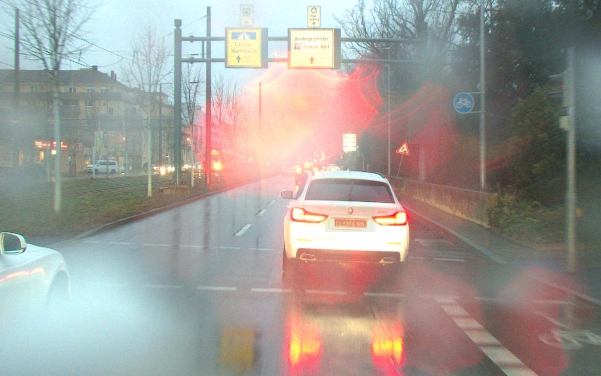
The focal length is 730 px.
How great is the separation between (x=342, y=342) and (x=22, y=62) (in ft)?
39.9

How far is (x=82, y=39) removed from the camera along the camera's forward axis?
18.4 meters

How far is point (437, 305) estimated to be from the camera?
31.2ft

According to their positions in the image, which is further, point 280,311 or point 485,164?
point 485,164

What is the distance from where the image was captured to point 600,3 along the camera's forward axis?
27.8 meters

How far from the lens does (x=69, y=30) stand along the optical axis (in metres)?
18.2

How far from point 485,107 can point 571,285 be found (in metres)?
11.7

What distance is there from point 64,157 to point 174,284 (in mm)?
9556

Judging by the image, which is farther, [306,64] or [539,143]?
[306,64]

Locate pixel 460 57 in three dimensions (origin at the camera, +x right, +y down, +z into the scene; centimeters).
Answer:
(477, -372, 2164)

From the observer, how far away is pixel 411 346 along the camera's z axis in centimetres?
962

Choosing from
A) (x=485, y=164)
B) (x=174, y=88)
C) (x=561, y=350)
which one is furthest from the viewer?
(x=174, y=88)

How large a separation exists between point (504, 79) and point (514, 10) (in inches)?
81.3

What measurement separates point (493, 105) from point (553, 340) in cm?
1683

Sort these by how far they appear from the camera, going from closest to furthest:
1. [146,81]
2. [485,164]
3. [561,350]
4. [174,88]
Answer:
[561,350] → [485,164] → [146,81] → [174,88]

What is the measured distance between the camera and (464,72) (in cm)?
2168

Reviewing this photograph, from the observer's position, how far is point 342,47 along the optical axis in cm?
3243

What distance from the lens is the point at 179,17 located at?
32.0 meters

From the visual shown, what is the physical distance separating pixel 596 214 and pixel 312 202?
29.3 ft

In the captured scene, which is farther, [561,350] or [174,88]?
[174,88]

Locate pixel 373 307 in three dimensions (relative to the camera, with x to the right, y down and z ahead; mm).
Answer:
(944, 1477, 9578)

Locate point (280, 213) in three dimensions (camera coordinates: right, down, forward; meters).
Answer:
(-0.26, 0.32, 9.81)

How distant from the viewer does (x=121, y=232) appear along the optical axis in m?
17.4
